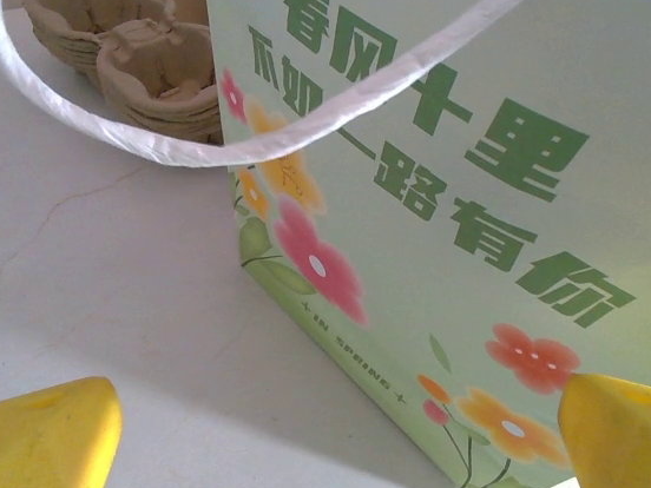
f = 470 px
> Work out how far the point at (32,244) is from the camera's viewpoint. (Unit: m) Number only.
0.306
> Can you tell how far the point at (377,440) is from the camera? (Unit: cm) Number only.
26.0
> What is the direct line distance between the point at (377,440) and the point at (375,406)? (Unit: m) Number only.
0.019
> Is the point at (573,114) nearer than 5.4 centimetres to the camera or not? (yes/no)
no
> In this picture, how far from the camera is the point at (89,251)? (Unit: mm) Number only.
309
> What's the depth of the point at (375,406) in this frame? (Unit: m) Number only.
0.271
